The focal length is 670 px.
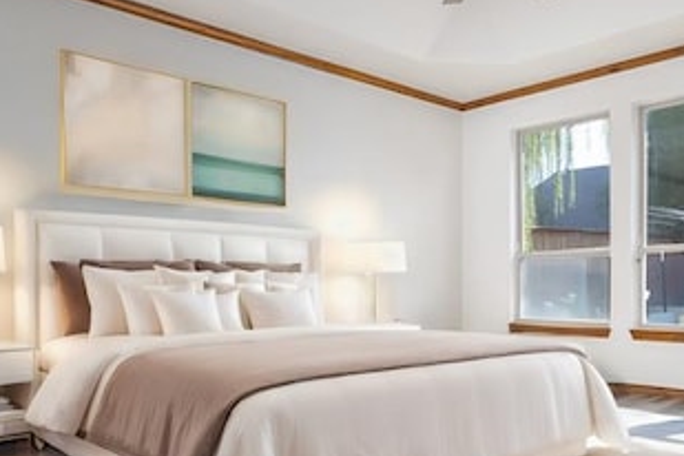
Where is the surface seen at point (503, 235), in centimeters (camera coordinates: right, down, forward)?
(155, 8, 620)

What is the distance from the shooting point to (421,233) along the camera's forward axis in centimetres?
628

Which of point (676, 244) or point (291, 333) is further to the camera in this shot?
point (676, 244)

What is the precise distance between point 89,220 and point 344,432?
2676 mm

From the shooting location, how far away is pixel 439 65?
18.1 ft

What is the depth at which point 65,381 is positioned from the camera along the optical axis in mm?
3379

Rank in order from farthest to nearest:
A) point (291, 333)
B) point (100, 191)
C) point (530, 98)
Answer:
point (530, 98) → point (100, 191) → point (291, 333)

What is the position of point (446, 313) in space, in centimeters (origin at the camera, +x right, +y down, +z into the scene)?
(103, 83, 641)

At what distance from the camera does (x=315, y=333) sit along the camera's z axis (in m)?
3.81

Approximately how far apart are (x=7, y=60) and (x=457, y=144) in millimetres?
3800

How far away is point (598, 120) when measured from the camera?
5.54 metres

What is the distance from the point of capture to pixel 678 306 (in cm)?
485

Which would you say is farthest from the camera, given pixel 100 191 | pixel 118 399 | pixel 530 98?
pixel 530 98

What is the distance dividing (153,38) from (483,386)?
341cm

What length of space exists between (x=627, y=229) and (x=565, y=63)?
4.79 ft

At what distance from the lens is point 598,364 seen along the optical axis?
5.30m

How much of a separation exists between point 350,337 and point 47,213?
2.01m

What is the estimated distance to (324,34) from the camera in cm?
502

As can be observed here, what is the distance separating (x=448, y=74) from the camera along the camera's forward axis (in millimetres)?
5745

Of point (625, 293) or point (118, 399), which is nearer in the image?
point (118, 399)

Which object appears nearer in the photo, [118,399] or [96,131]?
[118,399]

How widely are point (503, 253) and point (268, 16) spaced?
2.95m

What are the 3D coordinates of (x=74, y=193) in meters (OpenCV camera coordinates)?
(-1.59, -0.20, 4.55)
